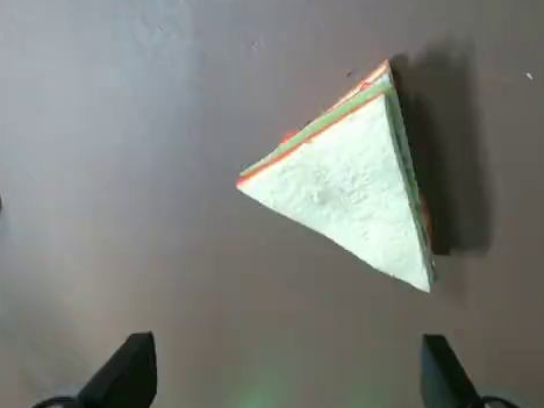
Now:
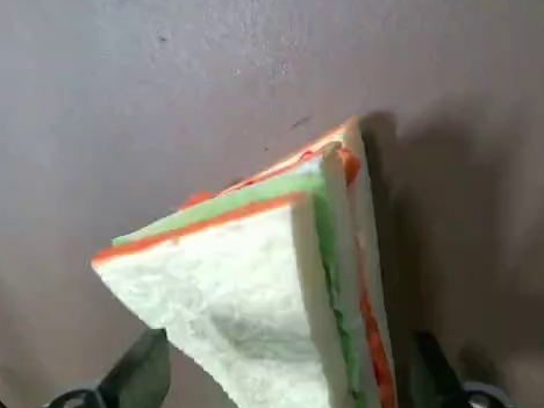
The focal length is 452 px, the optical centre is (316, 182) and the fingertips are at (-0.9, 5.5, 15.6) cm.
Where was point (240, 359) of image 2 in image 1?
[349, 208]
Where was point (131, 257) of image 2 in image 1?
[276, 164]
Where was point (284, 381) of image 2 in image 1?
[380, 208]
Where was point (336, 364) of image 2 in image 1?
[408, 186]
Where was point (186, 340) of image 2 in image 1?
[312, 210]
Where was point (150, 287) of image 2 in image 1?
[288, 181]
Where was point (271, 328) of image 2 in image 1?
[374, 171]
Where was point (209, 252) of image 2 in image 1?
[334, 139]
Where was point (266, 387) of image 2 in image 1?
[368, 220]
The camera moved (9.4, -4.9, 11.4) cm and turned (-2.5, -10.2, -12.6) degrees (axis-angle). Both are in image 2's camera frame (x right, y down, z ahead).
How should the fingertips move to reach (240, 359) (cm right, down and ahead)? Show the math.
In image 1: (349, 208)
Lens distortion: small
With the camera's turn undone = (349, 208) rotated by (2.5, 10.2, 12.6) degrees = (426, 205)
Disparity in x = 426 - 240 = 186 px
Pixels from centre = 426 - 316 = 110 px
Depth = (focal length × move right - pixels from centre × move ahead) / disparity = (452 × 9.4 - 110 × 11.4) / 186 = (4248.8 - 1254) / 186 = 2994.8 / 186 = 16.1 cm
Right of the camera = (x - centre x) × depth / focal length = (240 - 316) × 16.1 / 452 = -2.7 cm
Down from the camera = (y - centre y) × depth / focal length = (359 - 182) × 16.1 / 452 = 6.3 cm
Offset = (right, down, depth) - fingertips = (-2.7, 6.3, 16.1) - (-0.9, 5.5, 15.6) = (-1.8, 0.8, 0.5) cm
Between the fingers? yes
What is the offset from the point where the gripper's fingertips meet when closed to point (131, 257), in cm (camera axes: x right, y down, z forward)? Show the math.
In image 1: (276, 164)
Lens distortion: small
With the camera's turn undone = (276, 164) rotated by (2.5, 10.2, 12.6) degrees = (363, 145)
Disparity in x = 363 - 131 = 232 px
Pixels from centre = 363 - 316 = 47 px
Depth = (focal length × move right - pixels from centre × move ahead) / disparity = (452 × 9.4 - 47 × 11.4) / 232 = (4248.8 - 535.8) / 232 = 3713 / 232 = 16.0 cm
Right of the camera = (x - centre x) × depth / focal length = (131 - 316) × 16.0 / 452 = -6.5 cm
Down from the camera = (y - centre y) × depth / focal length = (257 - 182) × 16.0 / 452 = 2.7 cm
Offset = (right, down, depth) - fingertips = (-6.5, 2.7, 16.0) - (-0.9, 5.5, 15.6) = (-5.6, -2.8, 0.4) cm
Between the fingers? no
